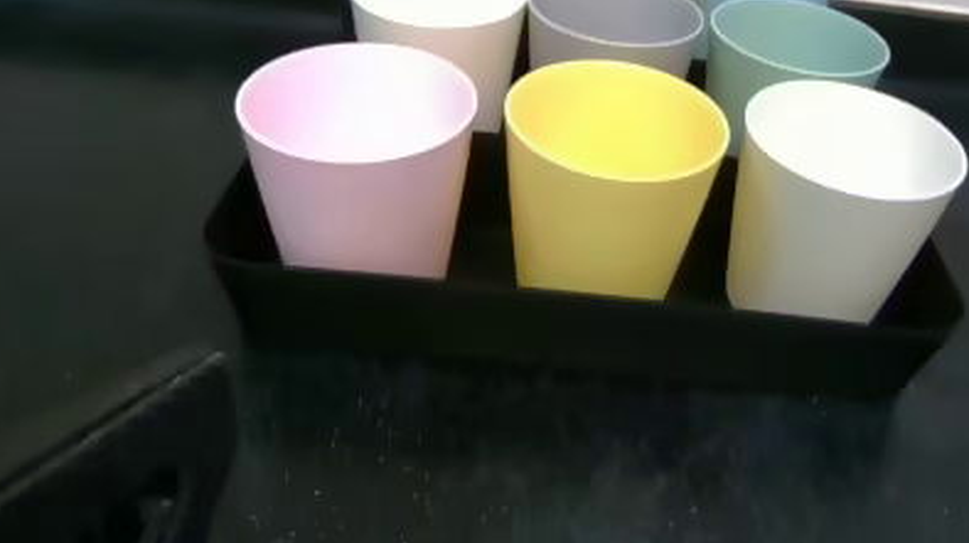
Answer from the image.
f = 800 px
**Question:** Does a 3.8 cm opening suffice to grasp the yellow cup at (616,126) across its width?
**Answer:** nope

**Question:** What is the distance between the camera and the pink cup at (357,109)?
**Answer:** approximately 29.3 cm

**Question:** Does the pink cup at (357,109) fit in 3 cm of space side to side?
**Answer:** nope

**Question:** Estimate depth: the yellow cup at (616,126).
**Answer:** approximately 30.4 cm

